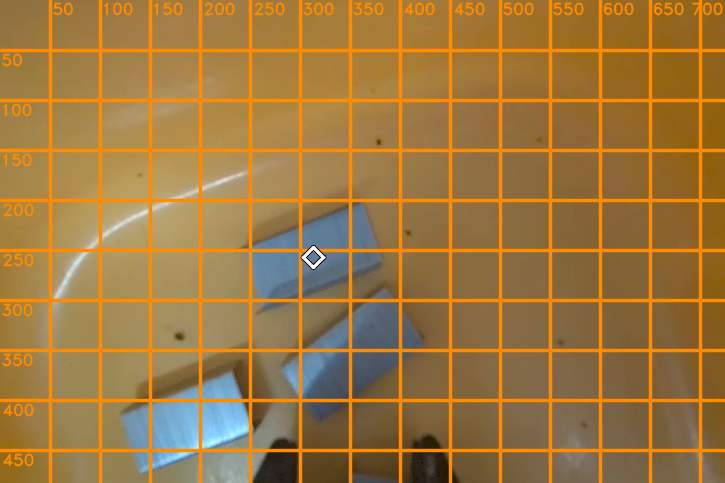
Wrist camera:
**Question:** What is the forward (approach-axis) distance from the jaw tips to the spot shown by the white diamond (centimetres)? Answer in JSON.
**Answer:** {"answer_cm": 1.9}

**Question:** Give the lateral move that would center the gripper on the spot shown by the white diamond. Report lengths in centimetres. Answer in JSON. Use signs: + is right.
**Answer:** {"right_cm": -0.6}

